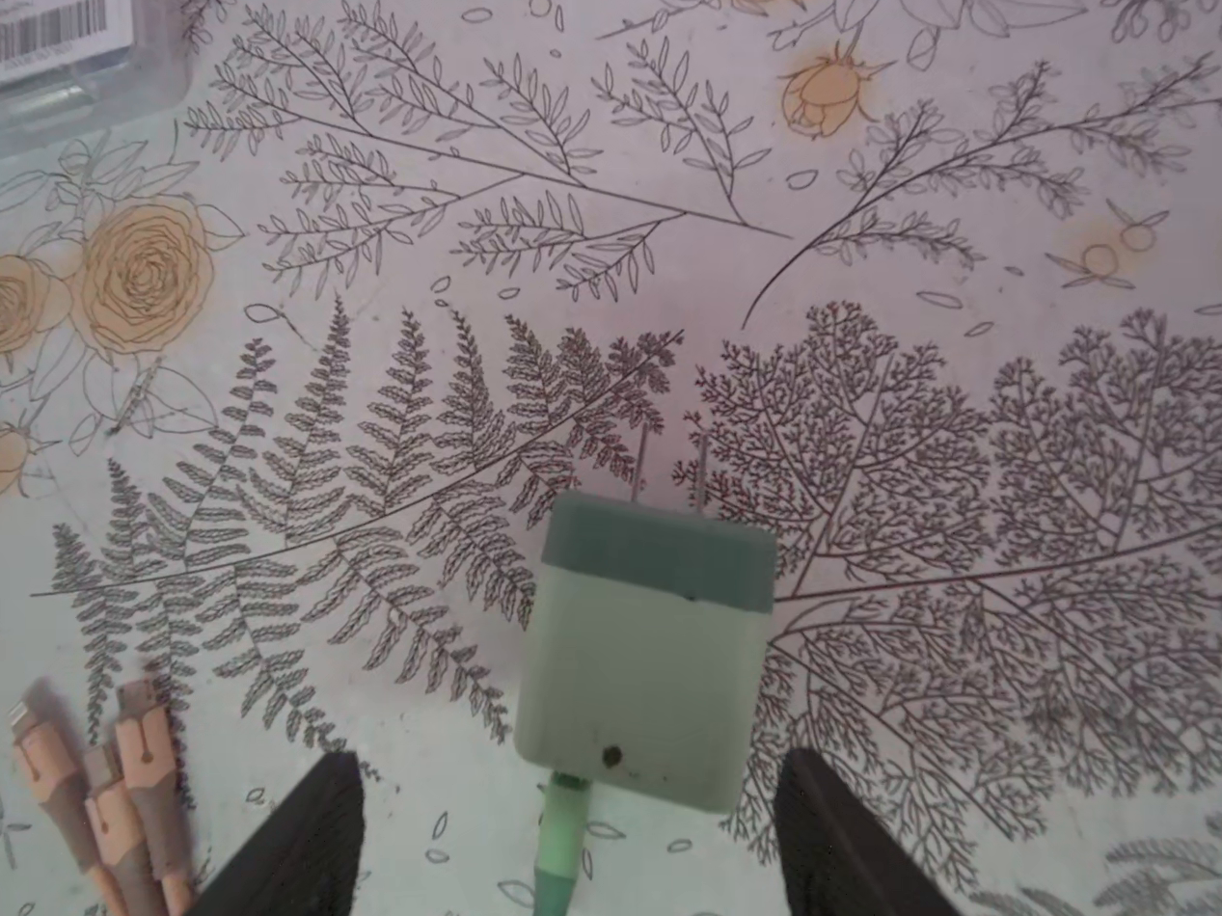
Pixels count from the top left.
width (the pale green plug near x=646, y=660) ... 4.1 cm
greater camera distance (the pale green plug near x=646, y=660, the floral mat near x=1059, y=158) ... the floral mat
measured distance the pale green plug near x=646, y=660 to the floral mat near x=1059, y=158 ... 13.6 cm
